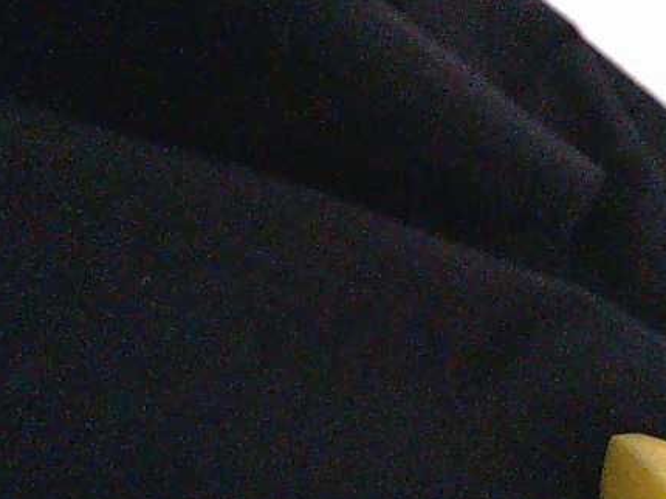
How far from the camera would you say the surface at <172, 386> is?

About 2.9 inches.

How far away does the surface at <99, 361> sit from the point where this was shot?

About 2.8 inches.

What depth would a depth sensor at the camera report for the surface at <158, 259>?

About 3.0 inches.

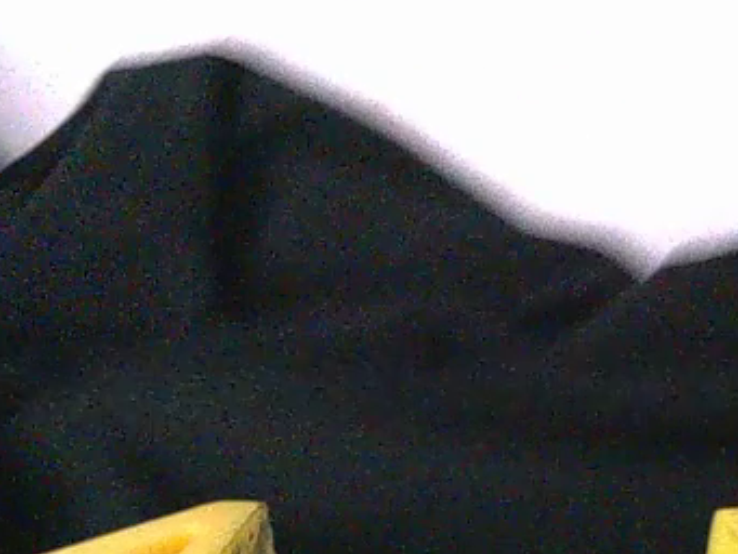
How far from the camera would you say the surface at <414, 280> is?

About 7.3 inches.

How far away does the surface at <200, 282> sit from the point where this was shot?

About 7.8 inches.

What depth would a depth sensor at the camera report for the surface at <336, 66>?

About 8.4 inches.

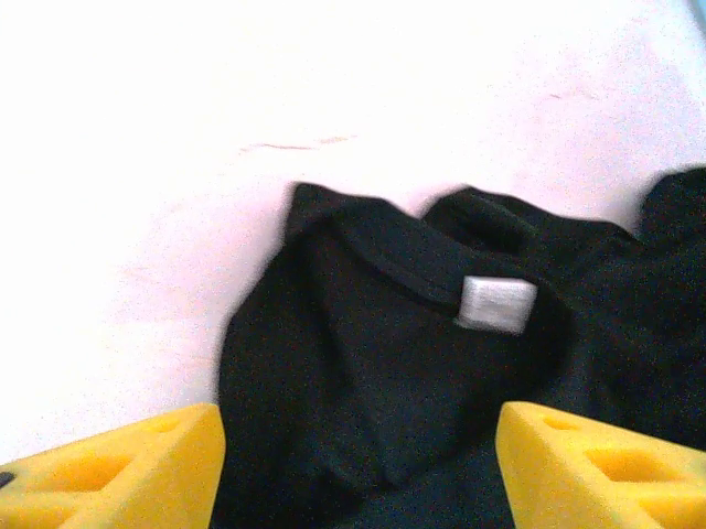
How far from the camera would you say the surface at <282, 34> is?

About 10.7 inches.

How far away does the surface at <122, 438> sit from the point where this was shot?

About 2.9 inches.

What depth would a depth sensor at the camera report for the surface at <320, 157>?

About 9.8 inches.

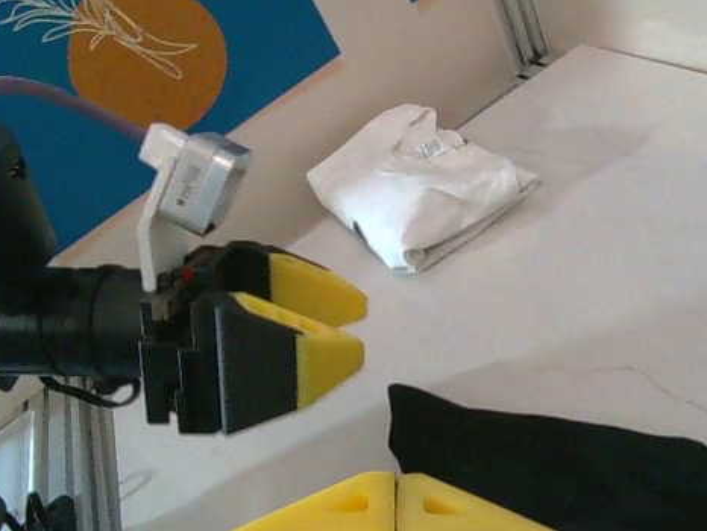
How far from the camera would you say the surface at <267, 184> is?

About 29.7 inches.

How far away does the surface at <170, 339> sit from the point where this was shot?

About 10.8 inches.

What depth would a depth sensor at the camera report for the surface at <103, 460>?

About 23.9 inches.

